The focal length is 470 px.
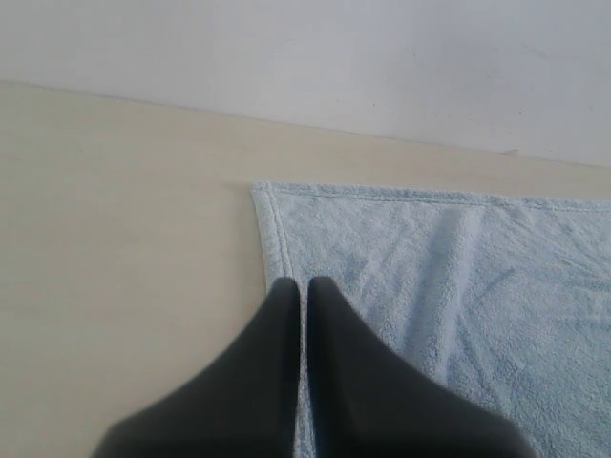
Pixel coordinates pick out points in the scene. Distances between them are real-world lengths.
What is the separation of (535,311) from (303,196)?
249mm

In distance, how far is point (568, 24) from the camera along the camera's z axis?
1.983 ft

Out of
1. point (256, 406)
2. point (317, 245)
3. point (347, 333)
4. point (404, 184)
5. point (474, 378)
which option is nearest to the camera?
point (256, 406)

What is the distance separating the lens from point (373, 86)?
654 mm

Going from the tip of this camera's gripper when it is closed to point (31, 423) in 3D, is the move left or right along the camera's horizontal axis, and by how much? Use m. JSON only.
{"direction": "left", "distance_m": 0.157}

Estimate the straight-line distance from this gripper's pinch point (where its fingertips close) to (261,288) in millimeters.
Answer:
274

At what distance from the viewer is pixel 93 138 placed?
1.838ft

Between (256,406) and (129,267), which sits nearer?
(256,406)

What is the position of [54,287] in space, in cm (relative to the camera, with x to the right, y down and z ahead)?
(-18.7, 6.0, 35.8)

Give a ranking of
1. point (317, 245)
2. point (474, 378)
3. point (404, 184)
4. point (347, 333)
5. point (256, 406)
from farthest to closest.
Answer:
point (404, 184) > point (317, 245) > point (474, 378) > point (347, 333) > point (256, 406)

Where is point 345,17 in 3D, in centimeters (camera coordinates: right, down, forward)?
(5.3, -24.2, 60.1)

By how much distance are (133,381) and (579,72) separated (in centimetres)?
65.7

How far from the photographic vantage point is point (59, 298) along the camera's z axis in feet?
1.15

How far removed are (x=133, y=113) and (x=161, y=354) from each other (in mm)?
410

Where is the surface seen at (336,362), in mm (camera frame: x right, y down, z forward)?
(5, 25, 76)

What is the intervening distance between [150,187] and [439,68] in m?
0.41

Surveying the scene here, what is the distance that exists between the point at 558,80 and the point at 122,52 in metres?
0.59

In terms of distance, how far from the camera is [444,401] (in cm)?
6.3

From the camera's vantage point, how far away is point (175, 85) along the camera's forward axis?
2.156 feet

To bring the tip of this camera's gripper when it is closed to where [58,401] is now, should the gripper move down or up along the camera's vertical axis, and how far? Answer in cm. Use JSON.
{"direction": "down", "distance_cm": 8.4}

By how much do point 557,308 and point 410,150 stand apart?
0.32 m

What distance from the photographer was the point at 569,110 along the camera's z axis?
26.48 inches

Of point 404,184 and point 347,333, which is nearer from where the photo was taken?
point 347,333

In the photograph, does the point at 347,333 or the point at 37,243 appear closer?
the point at 347,333

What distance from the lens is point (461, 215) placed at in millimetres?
525

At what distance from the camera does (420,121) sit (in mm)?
684

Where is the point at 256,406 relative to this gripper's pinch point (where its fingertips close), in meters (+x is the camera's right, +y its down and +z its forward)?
(-0.008, -0.006, -0.059)
